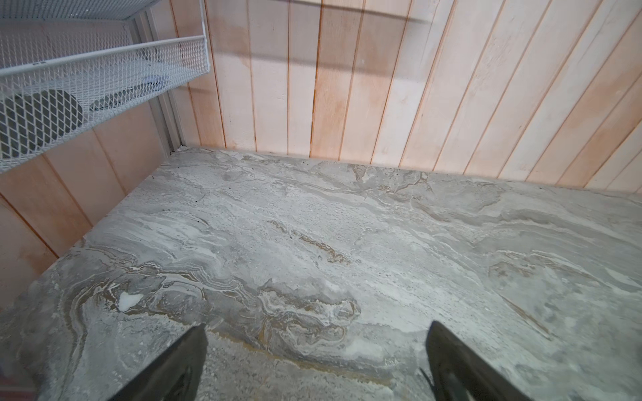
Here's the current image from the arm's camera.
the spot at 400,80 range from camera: 394 mm.
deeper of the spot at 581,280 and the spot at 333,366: The spot at 581,280.
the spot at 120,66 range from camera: 225 mm.
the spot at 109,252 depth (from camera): 251 mm.
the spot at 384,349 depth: 200 mm.
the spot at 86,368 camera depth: 173 mm.
